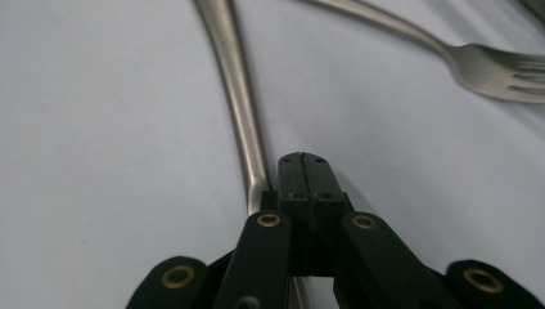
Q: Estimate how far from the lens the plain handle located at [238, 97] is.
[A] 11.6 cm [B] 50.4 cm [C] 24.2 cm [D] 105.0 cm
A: A
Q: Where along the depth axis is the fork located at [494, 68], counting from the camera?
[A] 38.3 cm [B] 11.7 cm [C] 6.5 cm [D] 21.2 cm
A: B
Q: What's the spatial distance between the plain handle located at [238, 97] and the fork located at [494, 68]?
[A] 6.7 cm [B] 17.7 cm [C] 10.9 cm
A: C
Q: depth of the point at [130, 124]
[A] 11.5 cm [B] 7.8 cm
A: A
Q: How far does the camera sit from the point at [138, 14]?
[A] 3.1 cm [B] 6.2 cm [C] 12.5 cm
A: C
